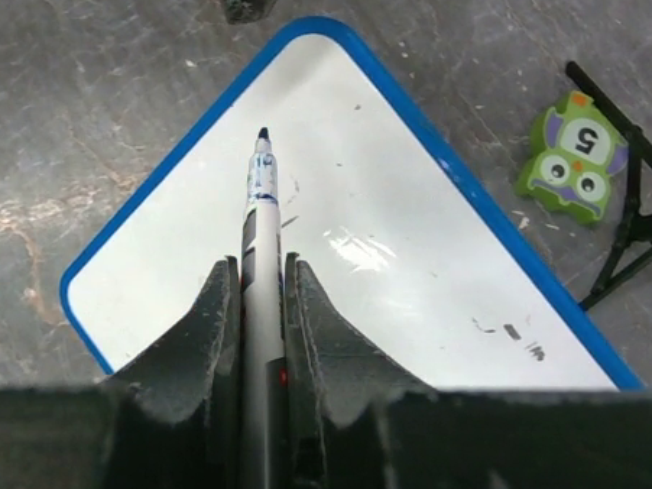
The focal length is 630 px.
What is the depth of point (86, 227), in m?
0.35
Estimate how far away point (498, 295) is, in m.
0.21
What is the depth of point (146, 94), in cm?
37.2
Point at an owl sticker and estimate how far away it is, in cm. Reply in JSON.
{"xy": [580, 149], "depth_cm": 36.4}
